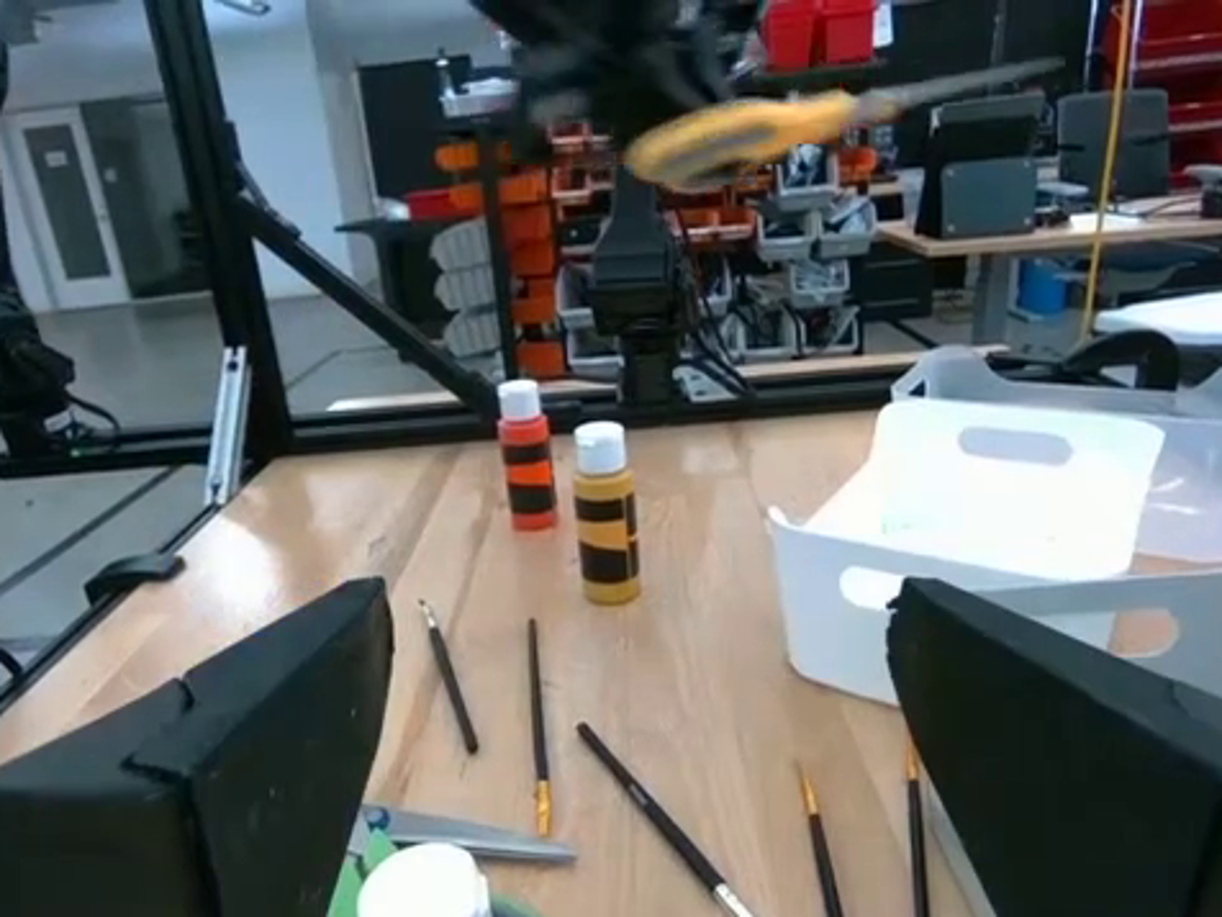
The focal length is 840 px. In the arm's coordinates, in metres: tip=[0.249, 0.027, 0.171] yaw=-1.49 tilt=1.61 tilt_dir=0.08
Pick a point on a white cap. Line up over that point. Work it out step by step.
White cap: at (419, 884)
Spot straight below the gripper: below the image
Error right in the image ≈ -0.054 m
Error up in the image ≈ 0.052 m
Image right, in the arm's axes = (cos(yaw), sin(yaw)) = (cos(-1.49), sin(-1.49)) = (0.081, -0.997)
Image up, in the arm's axes = (-sin(yaw), cos(yaw)) = (0.997, 0.081)
Move = error right × image right + error up × image up = -0.054 × (0.081, -0.997) + 0.052 × (0.997, 0.081) = (0.047, 0.058) m
New position = tip + move = (0.249, 0.027) + (0.047, 0.058) = (0.296, 0.085) m
Distance to move = √(0.047² + 0.058²) = 0.075 m
Lined up already (within 0.02 m)? 0.075 ≥ 0.02, so no
